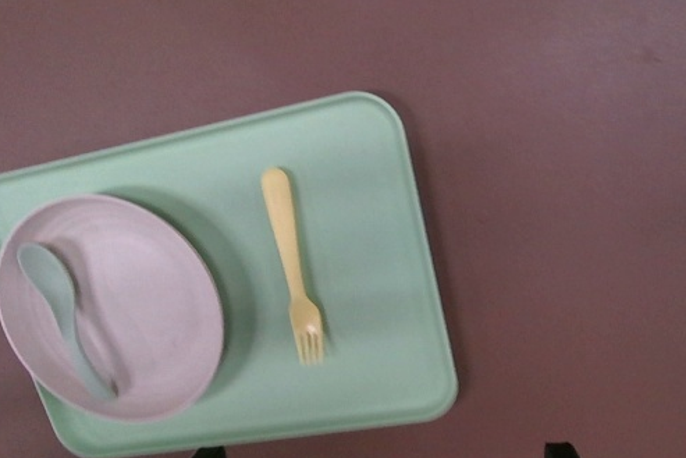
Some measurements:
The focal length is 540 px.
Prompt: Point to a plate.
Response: (148, 323)

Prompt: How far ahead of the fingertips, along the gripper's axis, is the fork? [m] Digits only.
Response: 0.268

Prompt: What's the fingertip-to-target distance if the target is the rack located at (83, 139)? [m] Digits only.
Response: No rack visible

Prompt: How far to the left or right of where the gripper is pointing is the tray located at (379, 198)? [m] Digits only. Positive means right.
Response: -0.019

